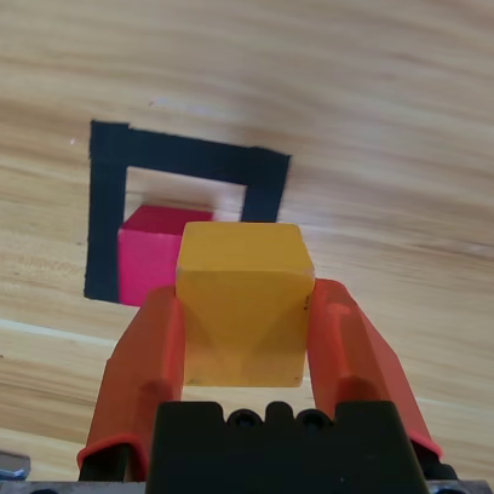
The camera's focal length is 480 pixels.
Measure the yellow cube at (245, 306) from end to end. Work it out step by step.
Real size ≈ 5.2 cm
Edges: (245, 223), (245, 385)
Size in the image = 385 - 223 = 162 px
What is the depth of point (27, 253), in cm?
27.3
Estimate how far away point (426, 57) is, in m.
0.212
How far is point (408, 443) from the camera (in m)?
0.075
